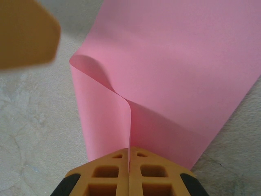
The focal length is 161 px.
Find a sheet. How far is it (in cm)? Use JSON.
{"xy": [183, 69], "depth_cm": 8.3}
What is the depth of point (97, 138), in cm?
10.7
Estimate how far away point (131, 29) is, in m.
0.10
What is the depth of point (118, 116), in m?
0.10
